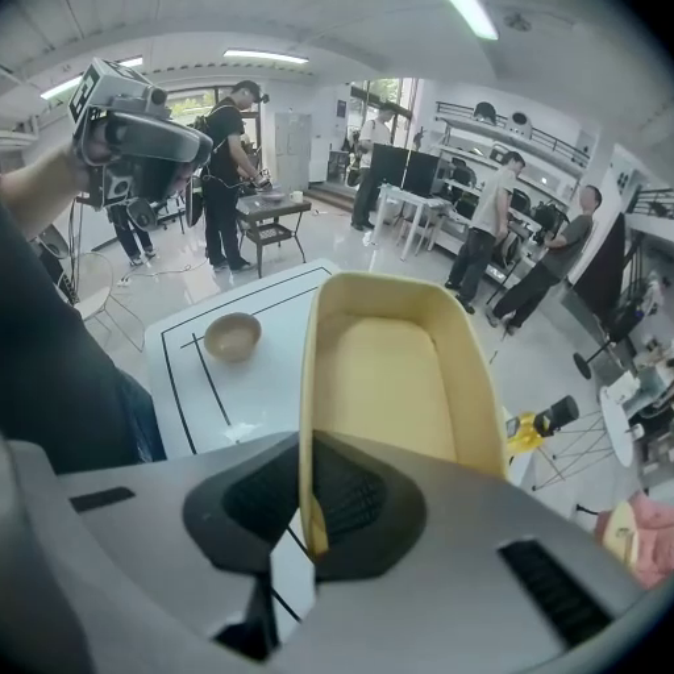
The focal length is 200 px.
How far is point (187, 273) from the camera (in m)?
1.960
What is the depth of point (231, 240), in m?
1.663
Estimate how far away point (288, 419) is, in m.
0.324
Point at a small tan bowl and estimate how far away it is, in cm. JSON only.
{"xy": [233, 337], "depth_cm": 41.8}
